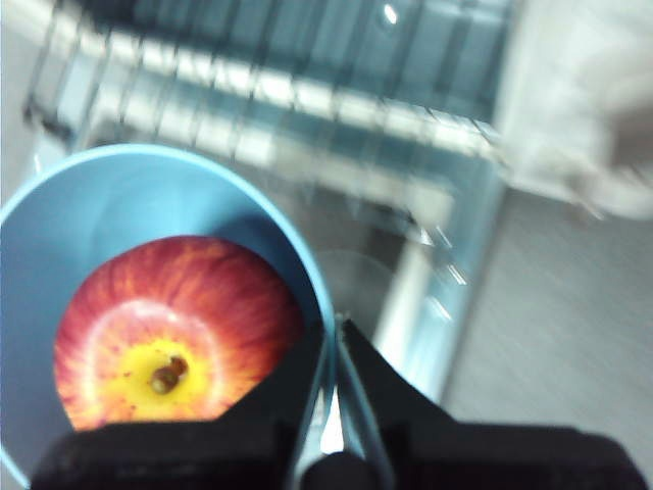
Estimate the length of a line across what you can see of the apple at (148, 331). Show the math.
Real span ≈ 7.1 cm
Edges: (55, 339), (301, 318)
Span in pixels = √((301 - 55)² + (339 - 318)²) = 247 px
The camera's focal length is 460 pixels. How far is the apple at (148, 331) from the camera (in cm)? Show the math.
Distance = focal length × real span / span in pixels = 460 × 7.1 / 247 = 13.2 cm
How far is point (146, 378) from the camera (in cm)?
12.6
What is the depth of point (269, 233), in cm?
15.4
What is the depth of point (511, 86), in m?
0.148
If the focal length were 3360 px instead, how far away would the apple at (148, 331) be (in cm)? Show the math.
Distance = focal length × real span / span in pixels = 3360 × 7.1 / 247 = 96.6 cm
